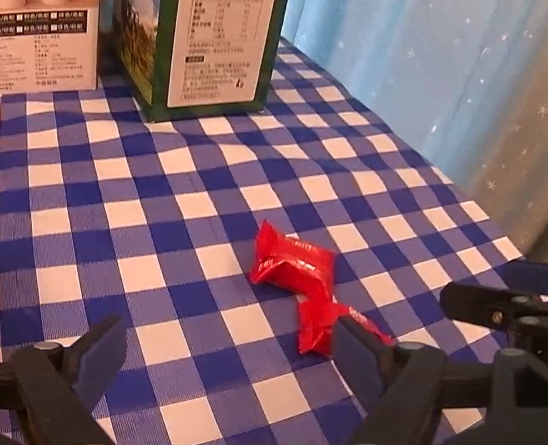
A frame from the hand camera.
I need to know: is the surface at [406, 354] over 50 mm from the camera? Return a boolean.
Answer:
True
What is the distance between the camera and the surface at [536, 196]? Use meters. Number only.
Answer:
1.098
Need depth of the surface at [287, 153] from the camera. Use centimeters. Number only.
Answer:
43.3
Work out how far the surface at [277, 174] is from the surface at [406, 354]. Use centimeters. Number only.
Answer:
31.2
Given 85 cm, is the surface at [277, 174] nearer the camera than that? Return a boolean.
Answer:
True
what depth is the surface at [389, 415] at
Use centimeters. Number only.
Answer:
7.3
